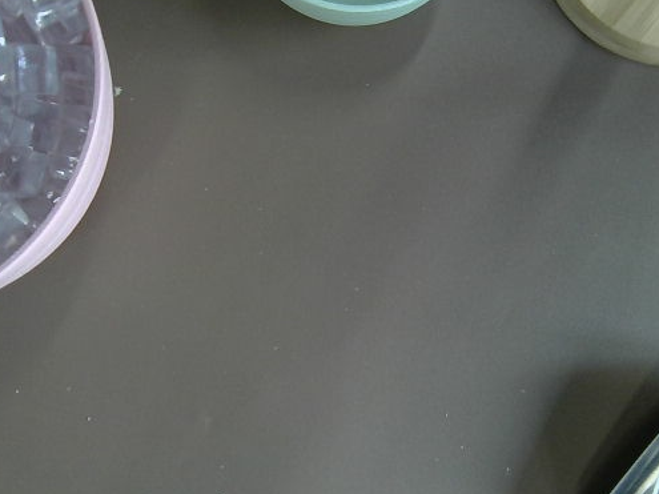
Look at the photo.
Estimate the distance from the camera to the surface at (x=17, y=112). Reply in plain English.

Measured from the camera, the surface at (x=17, y=112) is 11.4 in away.

In this picture, how far from the camera is the surface at (x=39, y=28)? Reply in plain English.

The surface at (x=39, y=28) appears at a camera distance of 10.9 in.

Distance of the surface at (x=245, y=429) from the lens? Reply in plain English.

Along the camera's viewing axis, the surface at (x=245, y=429) is 13.0 in out.

Depth to the surface at (x=442, y=5), please. Reply in plain English.

Relative to the camera, the surface at (x=442, y=5) sits at a depth of 14.2 in.

Range to the surface at (x=595, y=276)? Reply in plain English.

Looking through the camera, the surface at (x=595, y=276) is about 13.6 in away.

Compute the depth of the surface at (x=555, y=72) in camera coordinates. Reply in plain English.

The depth at the surface at (x=555, y=72) is 14.1 in.

distance camera the surface at (x=250, y=49)
Reply in plain English.

Relative to the camera, the surface at (x=250, y=49) sits at a depth of 14.0 in.

